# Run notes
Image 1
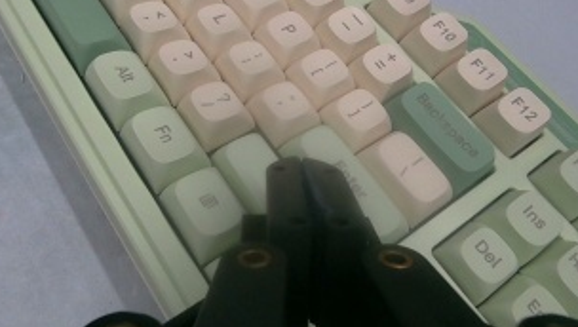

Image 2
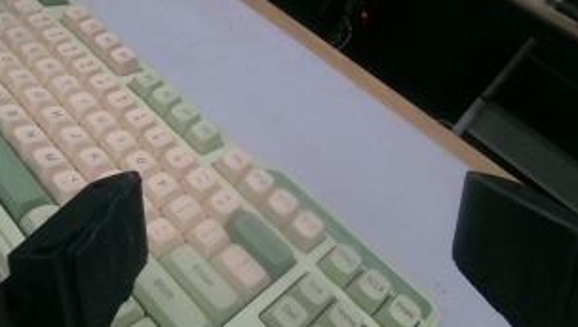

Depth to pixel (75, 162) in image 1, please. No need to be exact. 131 mm
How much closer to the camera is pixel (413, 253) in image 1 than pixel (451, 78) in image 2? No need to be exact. 1608 mm
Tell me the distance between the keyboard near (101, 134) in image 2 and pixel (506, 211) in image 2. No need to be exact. 208 mm
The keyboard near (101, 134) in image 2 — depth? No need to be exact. 228 mm
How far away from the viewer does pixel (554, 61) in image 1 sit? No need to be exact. 224 mm
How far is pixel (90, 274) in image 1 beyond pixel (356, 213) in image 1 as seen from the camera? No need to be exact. 36 mm
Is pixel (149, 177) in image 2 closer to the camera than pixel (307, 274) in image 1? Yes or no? no
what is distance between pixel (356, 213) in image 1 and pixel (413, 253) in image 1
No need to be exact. 13 mm
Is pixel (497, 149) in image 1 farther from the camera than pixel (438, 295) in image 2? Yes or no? no
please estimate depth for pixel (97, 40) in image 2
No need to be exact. 279 mm
